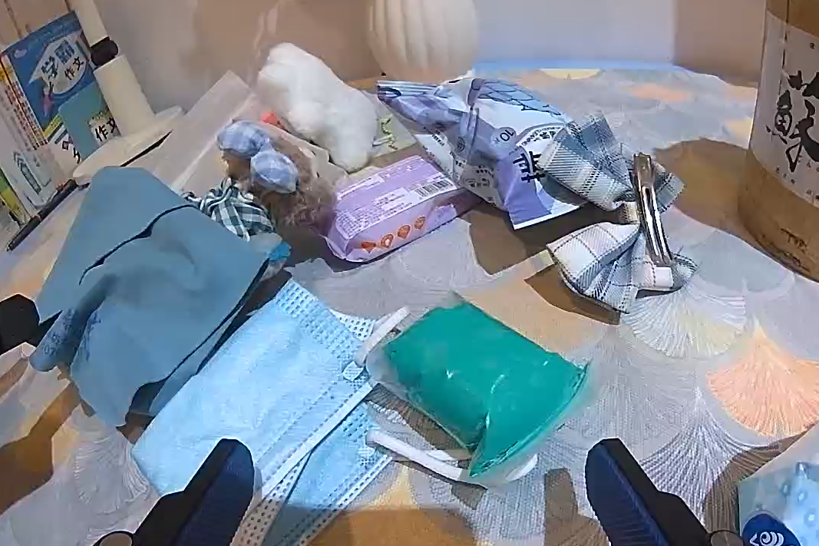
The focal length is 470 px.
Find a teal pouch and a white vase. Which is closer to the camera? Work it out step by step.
Teal pouch: at (497, 391), depth ≈ 12.8 cm
White vase: at (421, 10), depth ≈ 30.0 cm
Depths: 12.8 < 30.0
Closer: teal pouch
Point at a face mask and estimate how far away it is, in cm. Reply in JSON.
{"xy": [285, 388], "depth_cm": 14.9}
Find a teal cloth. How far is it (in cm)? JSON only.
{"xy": [143, 290], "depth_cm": 14.4}
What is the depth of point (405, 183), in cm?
22.2
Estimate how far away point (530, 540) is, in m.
0.121
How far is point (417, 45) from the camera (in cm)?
31.8
